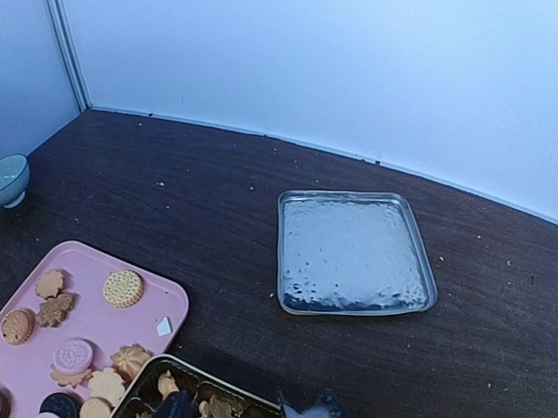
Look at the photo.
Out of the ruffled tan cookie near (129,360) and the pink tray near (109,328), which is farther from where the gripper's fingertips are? the pink tray
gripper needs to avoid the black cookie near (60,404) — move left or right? right
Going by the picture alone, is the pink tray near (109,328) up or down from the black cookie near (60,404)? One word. up
